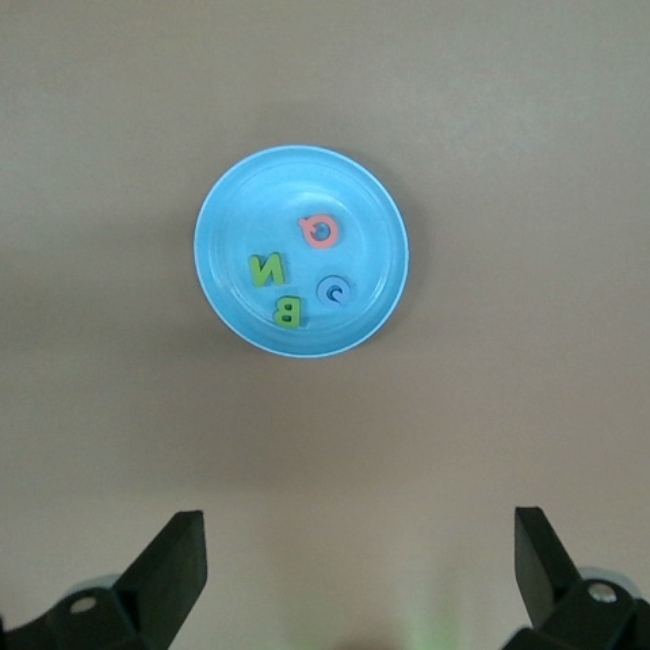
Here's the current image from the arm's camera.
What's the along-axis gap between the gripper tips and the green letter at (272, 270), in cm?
35.0 cm
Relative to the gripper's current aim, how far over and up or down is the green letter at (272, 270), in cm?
Left by 10.2 cm, up by 7.5 cm
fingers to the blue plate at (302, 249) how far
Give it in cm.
37.3 cm
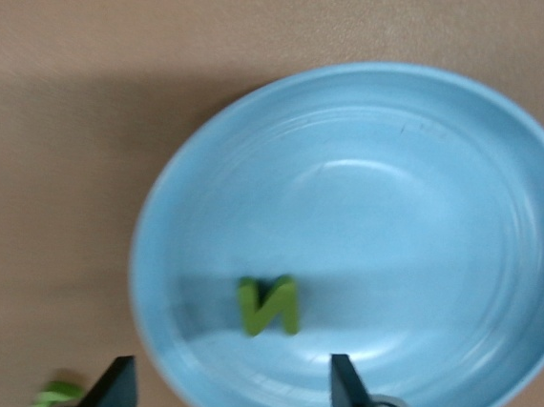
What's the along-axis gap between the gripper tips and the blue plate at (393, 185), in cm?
1.2 cm
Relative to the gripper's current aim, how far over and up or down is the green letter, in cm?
Right by 2.3 cm, up by 2.3 cm
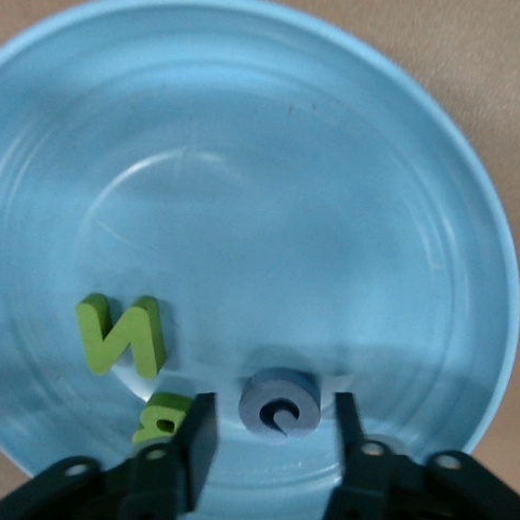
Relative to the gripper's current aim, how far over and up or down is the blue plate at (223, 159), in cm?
Left by 1.5 cm, up by 9.6 cm
